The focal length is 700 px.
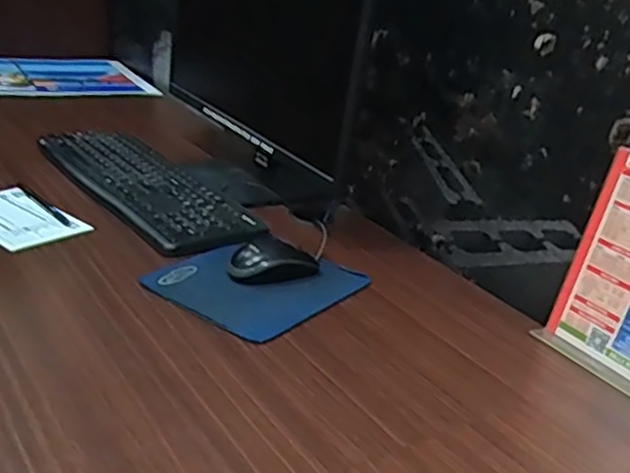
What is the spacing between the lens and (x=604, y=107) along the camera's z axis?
72.7 cm

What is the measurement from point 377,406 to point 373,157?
0.53m

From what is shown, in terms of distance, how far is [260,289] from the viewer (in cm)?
77.7

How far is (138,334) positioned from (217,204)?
0.30 meters

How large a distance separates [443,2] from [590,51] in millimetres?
221

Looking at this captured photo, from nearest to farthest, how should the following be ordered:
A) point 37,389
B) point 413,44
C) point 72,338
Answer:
point 37,389 → point 72,338 → point 413,44

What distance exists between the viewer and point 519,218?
83.9 cm

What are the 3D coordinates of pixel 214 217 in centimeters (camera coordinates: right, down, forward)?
(-13.0, -2.3, 91.2)

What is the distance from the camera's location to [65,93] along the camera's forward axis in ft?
5.10

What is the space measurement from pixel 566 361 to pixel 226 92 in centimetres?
85.8

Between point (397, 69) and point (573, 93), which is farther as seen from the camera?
point (397, 69)

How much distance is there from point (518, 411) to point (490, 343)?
0.14m

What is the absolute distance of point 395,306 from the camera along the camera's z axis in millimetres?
787

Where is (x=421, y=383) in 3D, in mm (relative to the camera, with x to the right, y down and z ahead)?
(101, 138, 642)

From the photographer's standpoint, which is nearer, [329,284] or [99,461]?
[99,461]

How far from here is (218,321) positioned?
0.71 m

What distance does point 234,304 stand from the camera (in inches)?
29.14

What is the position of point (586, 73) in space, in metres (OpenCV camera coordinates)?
(0.282, -0.167, 0.743)

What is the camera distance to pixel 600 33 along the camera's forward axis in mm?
726

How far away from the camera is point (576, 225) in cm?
76.7

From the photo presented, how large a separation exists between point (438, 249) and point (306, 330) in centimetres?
31.0

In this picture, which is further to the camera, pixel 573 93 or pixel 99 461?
pixel 573 93

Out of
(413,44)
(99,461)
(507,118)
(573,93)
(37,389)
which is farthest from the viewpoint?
(413,44)
